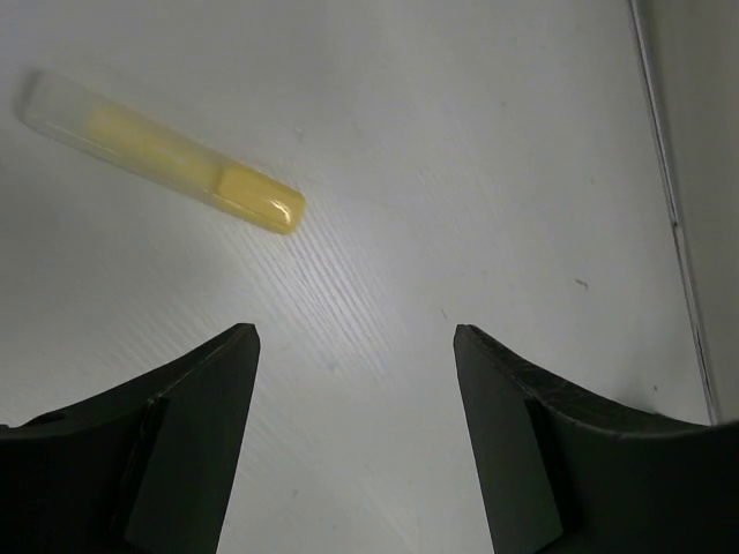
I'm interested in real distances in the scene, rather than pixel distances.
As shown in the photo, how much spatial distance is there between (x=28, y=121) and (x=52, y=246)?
4.9 cm

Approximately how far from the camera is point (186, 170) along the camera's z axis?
19.7cm

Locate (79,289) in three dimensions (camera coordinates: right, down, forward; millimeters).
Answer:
(-127, 2, 194)

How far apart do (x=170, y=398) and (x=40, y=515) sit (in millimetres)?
30

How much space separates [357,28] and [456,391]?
0.799ft

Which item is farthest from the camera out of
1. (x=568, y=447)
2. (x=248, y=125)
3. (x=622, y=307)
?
(x=622, y=307)

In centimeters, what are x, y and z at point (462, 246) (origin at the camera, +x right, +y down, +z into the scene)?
(6.1, -2.6, 30.7)

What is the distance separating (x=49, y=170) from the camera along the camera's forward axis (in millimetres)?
181

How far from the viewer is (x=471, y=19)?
28.0 centimetres

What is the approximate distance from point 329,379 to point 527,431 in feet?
0.650

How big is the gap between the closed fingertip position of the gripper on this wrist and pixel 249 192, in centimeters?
9.8

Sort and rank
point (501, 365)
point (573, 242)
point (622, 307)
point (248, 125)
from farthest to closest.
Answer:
point (622, 307) → point (573, 242) → point (248, 125) → point (501, 365)

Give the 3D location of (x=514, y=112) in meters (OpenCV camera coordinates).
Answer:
(0.099, -0.119, 0.313)

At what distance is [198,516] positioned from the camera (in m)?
0.097

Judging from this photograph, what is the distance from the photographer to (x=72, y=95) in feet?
0.592

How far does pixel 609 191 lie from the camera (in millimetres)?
388

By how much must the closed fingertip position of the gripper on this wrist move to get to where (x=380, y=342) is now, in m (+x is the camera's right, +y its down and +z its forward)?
(0.011, 0.020, 0.135)

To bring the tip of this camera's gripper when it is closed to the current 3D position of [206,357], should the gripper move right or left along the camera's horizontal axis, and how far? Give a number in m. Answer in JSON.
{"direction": "left", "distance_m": 0.035}

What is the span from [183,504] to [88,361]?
0.143m

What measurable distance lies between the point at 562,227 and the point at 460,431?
7.10 inches

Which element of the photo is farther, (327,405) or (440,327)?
(440,327)

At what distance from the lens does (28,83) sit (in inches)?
6.81

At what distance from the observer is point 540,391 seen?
0.087 meters

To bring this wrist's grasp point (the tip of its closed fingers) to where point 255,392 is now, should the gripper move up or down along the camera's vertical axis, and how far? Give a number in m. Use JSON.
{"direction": "down", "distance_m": 0.043}

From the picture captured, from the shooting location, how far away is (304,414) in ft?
0.868

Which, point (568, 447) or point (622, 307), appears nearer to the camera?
point (568, 447)
